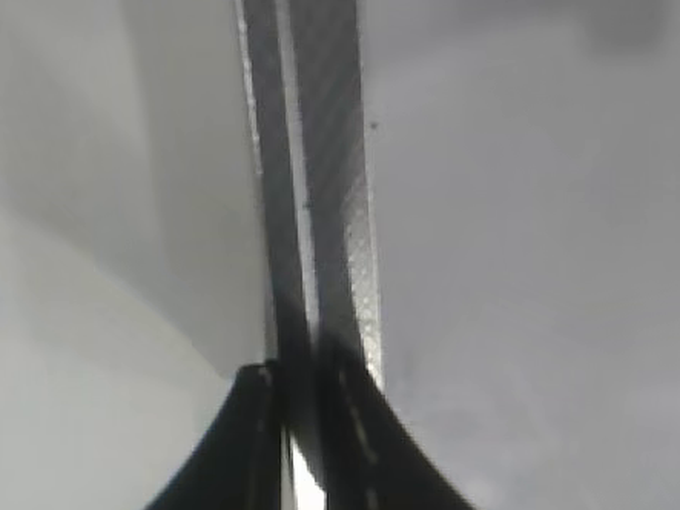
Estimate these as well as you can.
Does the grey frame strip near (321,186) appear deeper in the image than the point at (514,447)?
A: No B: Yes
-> A
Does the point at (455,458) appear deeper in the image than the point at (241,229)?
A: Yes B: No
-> A
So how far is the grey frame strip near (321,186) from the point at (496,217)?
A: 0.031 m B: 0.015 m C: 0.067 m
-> A
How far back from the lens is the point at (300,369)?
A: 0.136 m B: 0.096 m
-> A
